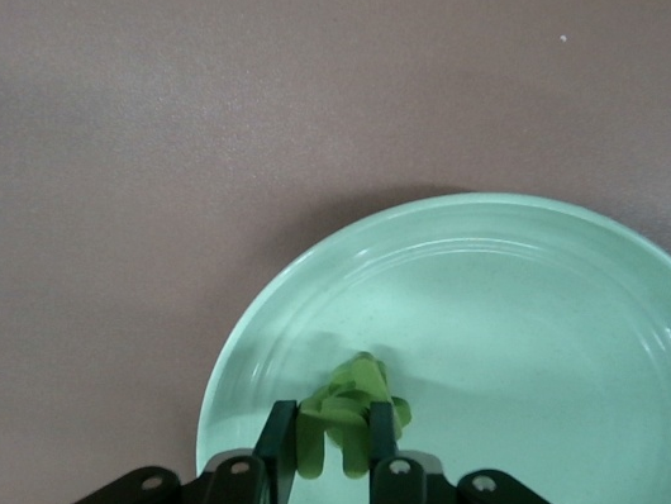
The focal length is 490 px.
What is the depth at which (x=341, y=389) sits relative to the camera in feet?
0.547

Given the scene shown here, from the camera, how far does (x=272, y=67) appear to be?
183 millimetres

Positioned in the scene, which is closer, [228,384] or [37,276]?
[228,384]

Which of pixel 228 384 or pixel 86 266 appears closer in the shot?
pixel 228 384

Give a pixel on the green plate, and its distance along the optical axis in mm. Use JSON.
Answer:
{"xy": [612, 332], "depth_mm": 179}

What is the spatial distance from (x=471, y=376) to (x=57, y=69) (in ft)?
0.643

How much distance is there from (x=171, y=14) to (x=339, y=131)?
0.244 ft

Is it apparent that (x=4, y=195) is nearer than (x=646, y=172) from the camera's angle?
No

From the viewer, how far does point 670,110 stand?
173 mm

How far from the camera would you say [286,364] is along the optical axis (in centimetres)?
18.9

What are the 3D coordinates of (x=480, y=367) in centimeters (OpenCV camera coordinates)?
(5.6, 4.5, 18.7)

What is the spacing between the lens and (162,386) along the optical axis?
0.667ft

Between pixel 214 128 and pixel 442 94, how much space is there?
0.086 meters

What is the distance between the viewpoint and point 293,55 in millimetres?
182

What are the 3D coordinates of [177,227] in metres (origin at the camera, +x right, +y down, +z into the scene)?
(-0.061, -0.009, 0.194)

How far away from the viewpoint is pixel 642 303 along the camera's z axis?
6.72 inches

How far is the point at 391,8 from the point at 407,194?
67 millimetres

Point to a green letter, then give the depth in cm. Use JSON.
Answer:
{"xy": [351, 409], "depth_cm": 14.9}

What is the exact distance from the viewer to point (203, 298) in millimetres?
197
